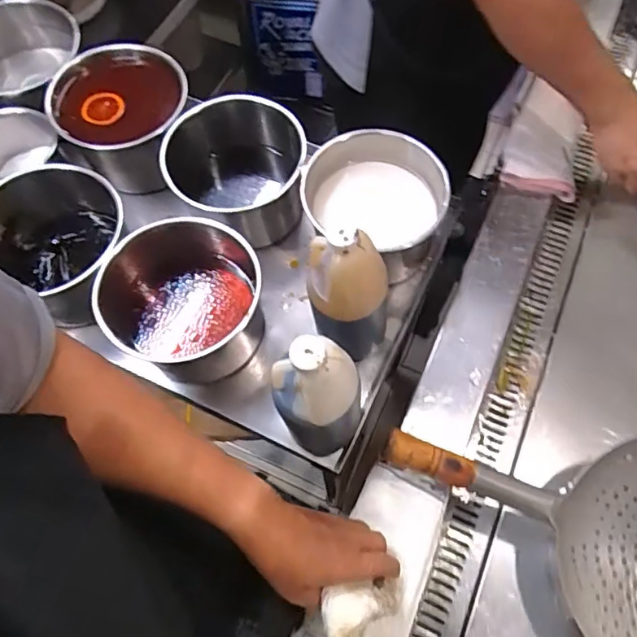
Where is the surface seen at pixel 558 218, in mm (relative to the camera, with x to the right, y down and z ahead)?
(349, -146, 745)

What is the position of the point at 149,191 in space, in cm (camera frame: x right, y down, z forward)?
(-23.5, -17.9, 75.5)

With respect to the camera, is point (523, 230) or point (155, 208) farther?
point (155, 208)

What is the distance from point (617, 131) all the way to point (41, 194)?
665mm

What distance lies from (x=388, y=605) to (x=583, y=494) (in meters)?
0.24

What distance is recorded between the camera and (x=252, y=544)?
465 mm

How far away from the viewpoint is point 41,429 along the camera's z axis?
27.9 cm

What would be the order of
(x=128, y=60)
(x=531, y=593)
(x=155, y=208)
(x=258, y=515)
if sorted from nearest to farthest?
(x=258, y=515)
(x=531, y=593)
(x=128, y=60)
(x=155, y=208)

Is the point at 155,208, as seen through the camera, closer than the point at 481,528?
No

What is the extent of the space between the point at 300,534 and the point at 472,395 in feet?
0.87

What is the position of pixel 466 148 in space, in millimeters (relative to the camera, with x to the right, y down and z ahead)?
(277, -318, 967)

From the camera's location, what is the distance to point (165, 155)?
0.65 m

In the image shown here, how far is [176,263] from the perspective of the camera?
649 mm

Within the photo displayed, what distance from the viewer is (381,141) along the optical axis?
66.6 centimetres

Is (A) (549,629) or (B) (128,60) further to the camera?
(B) (128,60)

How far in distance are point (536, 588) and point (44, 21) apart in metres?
0.96

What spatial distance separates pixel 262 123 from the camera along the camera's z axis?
2.328ft

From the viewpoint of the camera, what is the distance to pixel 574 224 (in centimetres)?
74.2

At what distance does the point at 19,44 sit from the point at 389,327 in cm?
63.4

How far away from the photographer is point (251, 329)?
670mm

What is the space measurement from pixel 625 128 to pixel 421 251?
277mm

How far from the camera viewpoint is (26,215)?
2.113ft

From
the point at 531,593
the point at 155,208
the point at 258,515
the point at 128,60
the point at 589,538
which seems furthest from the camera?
the point at 155,208
